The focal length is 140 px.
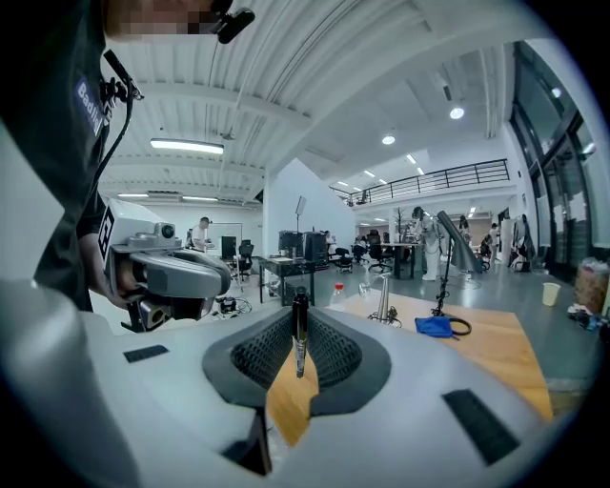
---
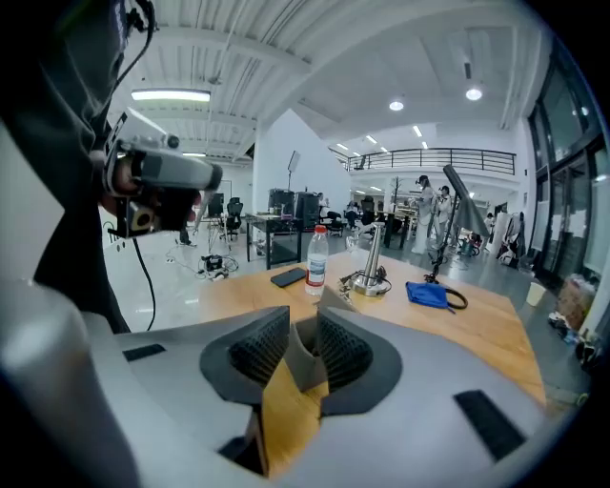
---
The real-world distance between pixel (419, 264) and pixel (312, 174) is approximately 3.10 m.
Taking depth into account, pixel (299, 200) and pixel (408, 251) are 2.67 m apart.
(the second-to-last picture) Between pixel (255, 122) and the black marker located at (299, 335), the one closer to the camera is the black marker located at (299, 335).
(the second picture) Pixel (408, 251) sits 2.53 m from the camera.
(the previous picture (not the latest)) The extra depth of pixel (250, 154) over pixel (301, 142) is 0.63 m.
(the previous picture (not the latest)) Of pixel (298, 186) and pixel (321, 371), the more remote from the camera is pixel (298, 186).
